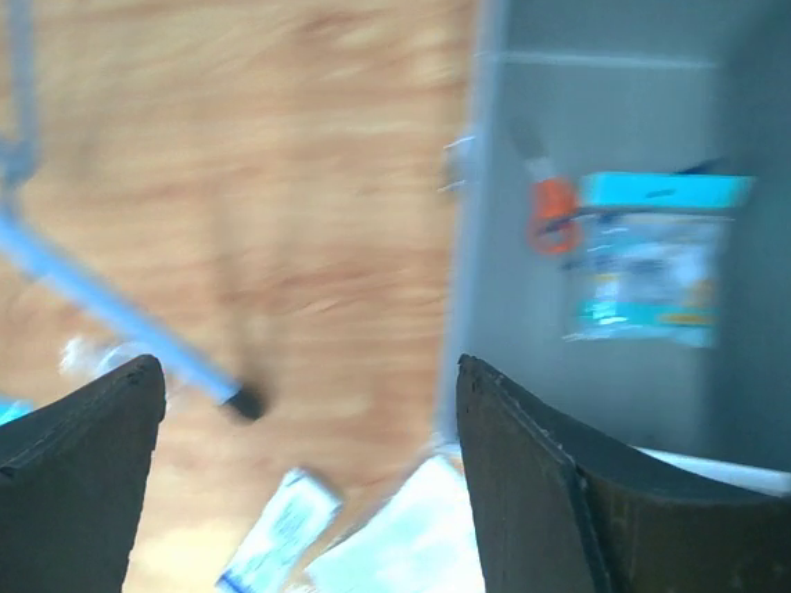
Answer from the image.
- How far in front of the tool tip does the medicine kit at [604, 124] sit along the gripper's pointing direction, ignoring sideways offset?
- 23.6 centimeters
- How far in front of the tool tip does the teal-topped packet at [647, 266] sit along the gripper's pointing direction, ignoring sideways offset?
- 14.9 centimeters
- Relative to my fingertips, how far to the side is the medicine kit at [604, 124]?
- 17.7 centimeters to the right
